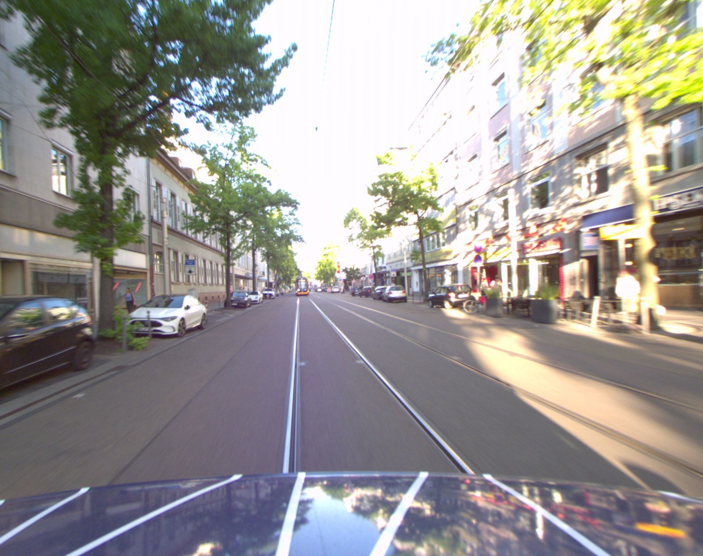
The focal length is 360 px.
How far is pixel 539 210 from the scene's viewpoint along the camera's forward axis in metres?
22.9

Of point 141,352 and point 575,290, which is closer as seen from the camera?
point 141,352

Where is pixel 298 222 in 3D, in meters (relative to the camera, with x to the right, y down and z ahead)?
(-7.18, -6.92, 45.61)

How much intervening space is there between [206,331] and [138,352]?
554 cm

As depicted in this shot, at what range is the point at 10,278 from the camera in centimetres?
1096

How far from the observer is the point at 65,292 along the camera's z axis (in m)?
15.1

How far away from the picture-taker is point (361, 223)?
4621cm

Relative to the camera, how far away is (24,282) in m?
11.0

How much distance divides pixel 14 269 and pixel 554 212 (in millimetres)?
24333

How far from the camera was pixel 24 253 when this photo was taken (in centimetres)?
1114

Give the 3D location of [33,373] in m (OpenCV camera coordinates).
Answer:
(-5.46, 1.62, 5.41)

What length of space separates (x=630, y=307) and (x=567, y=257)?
5.51 m

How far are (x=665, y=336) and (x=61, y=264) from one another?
20.1 metres

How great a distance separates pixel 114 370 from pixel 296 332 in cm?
657

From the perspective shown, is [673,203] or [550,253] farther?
[550,253]

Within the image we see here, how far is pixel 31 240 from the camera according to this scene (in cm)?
1154

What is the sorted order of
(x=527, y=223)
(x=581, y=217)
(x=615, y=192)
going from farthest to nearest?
(x=527, y=223)
(x=581, y=217)
(x=615, y=192)

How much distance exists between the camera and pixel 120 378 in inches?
267

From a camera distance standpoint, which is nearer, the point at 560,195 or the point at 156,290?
the point at 560,195

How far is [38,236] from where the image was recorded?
1184 cm

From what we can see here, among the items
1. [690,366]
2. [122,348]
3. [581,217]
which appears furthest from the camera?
[581,217]

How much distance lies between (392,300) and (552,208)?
47.0 feet

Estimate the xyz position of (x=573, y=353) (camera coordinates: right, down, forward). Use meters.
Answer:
(4.85, 1.72, 8.82)
